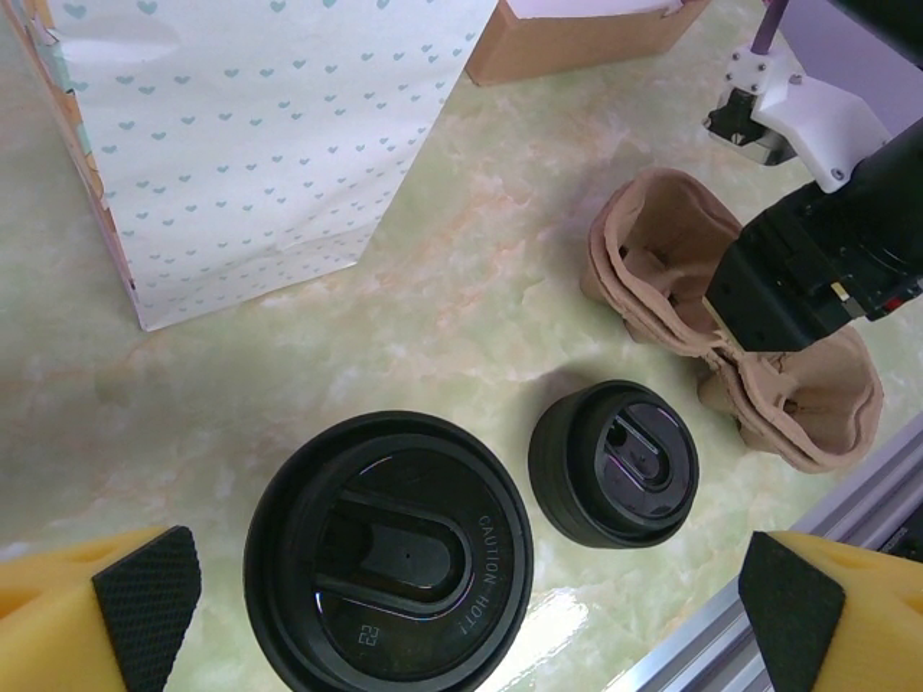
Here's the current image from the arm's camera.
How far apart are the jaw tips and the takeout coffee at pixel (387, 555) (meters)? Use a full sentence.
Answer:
Right now, the takeout coffee at pixel (387, 555) is 0.070 meters from the gripper tips.
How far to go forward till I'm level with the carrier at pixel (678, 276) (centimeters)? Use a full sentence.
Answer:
The fingertips would come level with the carrier at pixel (678, 276) after a forward move of 28.9 centimeters.
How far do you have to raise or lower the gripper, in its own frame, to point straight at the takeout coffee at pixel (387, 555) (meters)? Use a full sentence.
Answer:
The up/down move of the end effector in its own frame that lines it up with the takeout coffee at pixel (387, 555) is 0.054 meters down.
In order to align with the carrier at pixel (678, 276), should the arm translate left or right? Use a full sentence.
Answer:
With the gripper as reference, the carrier at pixel (678, 276) sits to the right.
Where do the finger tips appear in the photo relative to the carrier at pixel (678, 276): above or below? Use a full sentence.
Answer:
In the photo, the finger tips are below the carrier at pixel (678, 276).
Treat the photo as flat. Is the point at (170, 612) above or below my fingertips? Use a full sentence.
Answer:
The point at (170, 612) appears below the fingertips in the photo.
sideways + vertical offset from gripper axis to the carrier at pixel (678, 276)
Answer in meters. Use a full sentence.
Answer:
In the tool frame, pointing the fingers straight at the carrier at pixel (678, 276) calls for a shift of 0.139 meters right and 0.072 meters down.
